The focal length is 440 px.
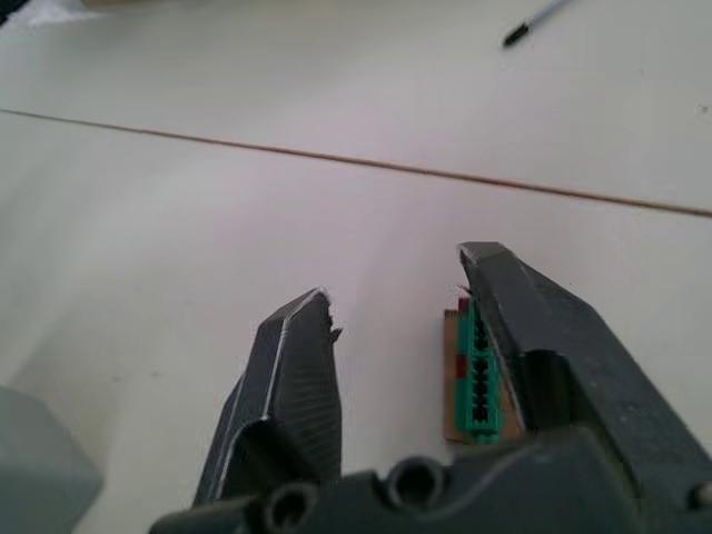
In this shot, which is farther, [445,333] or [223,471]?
[445,333]

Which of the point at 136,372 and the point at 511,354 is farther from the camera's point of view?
the point at 136,372

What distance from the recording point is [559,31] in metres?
0.202

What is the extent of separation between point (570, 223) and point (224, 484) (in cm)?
12.9

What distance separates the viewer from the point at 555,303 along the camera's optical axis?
2.69 inches

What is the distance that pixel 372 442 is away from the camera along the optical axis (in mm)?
114

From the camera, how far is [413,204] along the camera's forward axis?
15.8cm

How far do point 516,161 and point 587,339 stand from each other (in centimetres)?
11.4

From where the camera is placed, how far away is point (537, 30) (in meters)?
0.205

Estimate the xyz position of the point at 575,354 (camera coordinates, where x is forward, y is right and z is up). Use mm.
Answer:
(60, 30, -13)

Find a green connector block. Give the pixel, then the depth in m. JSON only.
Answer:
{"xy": [478, 373], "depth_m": 0.111}

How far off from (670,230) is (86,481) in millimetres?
200

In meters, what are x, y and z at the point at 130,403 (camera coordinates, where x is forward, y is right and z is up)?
(0.154, -0.080, -0.050)

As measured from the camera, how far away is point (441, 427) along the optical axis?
115mm

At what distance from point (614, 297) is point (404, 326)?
0.061 m

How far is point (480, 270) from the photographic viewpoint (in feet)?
0.258

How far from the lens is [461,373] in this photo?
0.118 m
